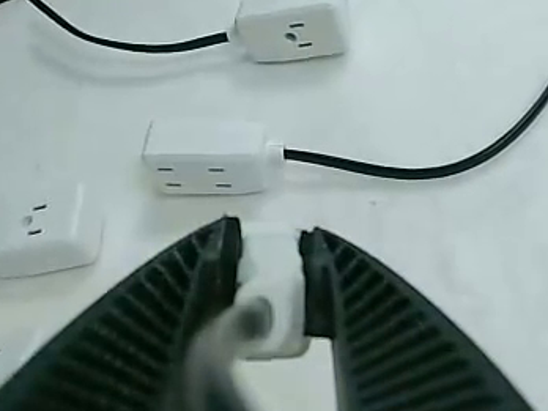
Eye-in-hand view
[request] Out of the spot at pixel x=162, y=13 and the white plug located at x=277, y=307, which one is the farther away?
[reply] the spot at pixel x=162, y=13
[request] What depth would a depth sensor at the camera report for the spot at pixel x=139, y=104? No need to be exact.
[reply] 325 mm
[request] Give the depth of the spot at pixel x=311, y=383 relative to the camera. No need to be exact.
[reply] 246 mm
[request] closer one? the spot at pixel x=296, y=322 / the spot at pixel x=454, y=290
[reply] the spot at pixel x=296, y=322
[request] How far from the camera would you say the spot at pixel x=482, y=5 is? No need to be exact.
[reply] 293 mm
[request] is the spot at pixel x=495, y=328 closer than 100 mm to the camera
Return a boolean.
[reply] false
